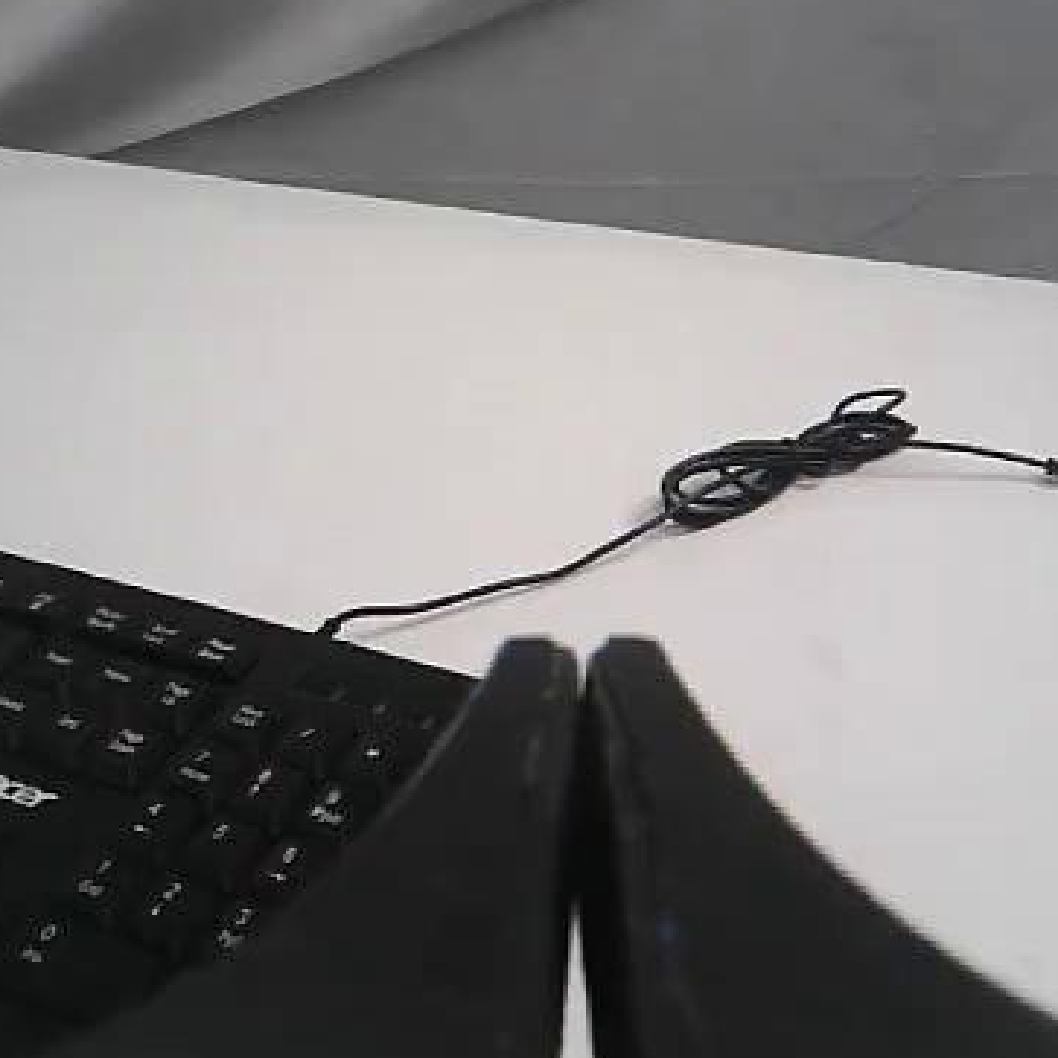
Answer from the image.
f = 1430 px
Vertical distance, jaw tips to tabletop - 18.0cm
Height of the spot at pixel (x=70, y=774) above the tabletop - 2.2cm
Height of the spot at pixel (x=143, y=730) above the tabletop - 2.3cm
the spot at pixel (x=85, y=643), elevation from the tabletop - 2.1cm
